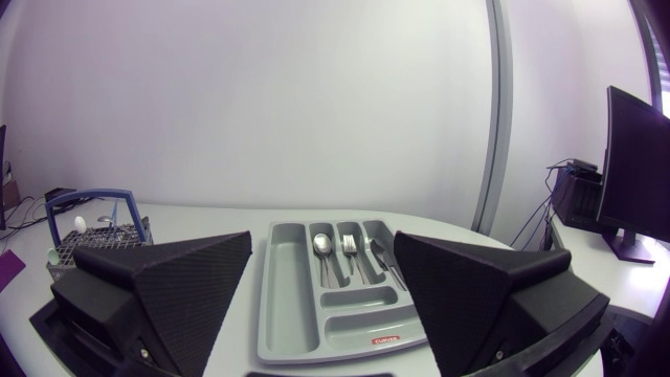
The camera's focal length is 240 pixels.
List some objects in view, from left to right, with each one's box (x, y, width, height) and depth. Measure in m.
gray cutlery tray: [258, 220, 168, 144], 0.330 m
metal spoon: [313, 234, 21, 54], 0.532 m
metal fork: [342, 235, 29, 50], 0.534 m

